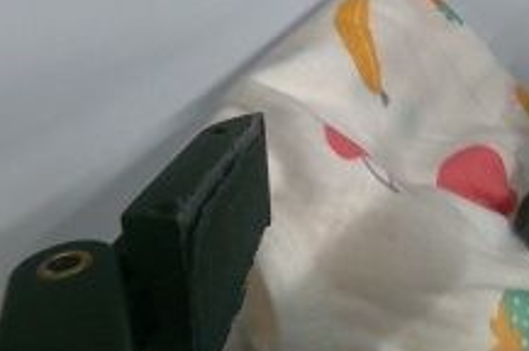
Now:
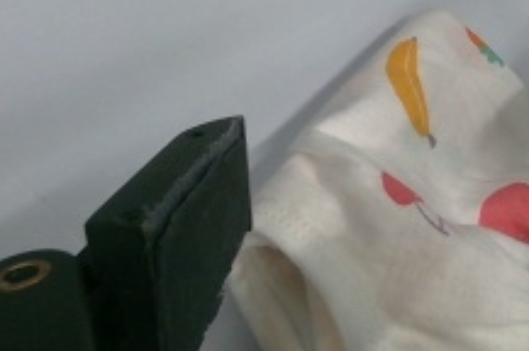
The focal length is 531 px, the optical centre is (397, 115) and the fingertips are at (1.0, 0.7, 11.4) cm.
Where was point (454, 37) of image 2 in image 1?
out of view
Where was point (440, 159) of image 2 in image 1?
[392, 117]
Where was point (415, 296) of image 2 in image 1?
[360, 258]
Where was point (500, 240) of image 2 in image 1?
[458, 202]
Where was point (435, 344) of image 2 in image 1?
[381, 312]
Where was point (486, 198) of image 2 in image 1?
[444, 160]
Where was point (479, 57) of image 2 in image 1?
[436, 14]
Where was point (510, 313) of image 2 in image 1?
[466, 276]
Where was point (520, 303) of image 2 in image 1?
[477, 266]
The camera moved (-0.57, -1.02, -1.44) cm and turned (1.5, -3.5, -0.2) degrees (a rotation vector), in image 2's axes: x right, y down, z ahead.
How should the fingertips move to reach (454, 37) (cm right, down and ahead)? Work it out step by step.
Match in image 1: out of view, so can't triangulate
Estimated depth ≈ 22.4 cm
Right of the camera = (x − centre x) × depth / focal length = (454 − 397) × 22.4 / 531 = 2.4 cm
Down from the camera = (y − centre y) × depth / focal length = (37 − 115) × 22.4 / 531 = -3.3 cm
From the fingertips = (right, down, depth) − fingertips = (2.4, -3.3, 22.4) − (1.0, 0.7, 11.4) = (1.4, -4.0, 11.0) cm
Between the fingers? no
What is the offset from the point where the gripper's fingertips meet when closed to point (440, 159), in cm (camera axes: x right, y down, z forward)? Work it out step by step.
Match in image 1: (392, 117)
Lens distortion: small
Corrected for the turn = (392, 117) rotated by (-1.5, 3.5, 0.2) degrees = (424, 131)
Disparity in y = 131 − 159 = -28 px
Pixels from centre = 131 − 115 = 16 px
Depth = (focal length × move down − pixels from centre × move ahead) / disparity = (531 × (-1.02) − 16 × (-1.44)) / (-28) = (-541.62 − (-23.04)) / (-28) = -518.58 / (-28) = 18.5 cm
Right of the camera = (x − centre x) × depth / focal length = (440 − 397) × 18.5 / 531 = 1.5 cm
Down from the camera = (y − centre y) × depth / focal length = (159 − 115) × 18.5 / 531 = 1.5 cm
From the fingertips = (right, down, depth) − fingertips = (1.5, 1.5, 18.5) − (1.0, 0.7, 11.4) = (0.5, 0.8, 7.1) cm
Between the fingers? no
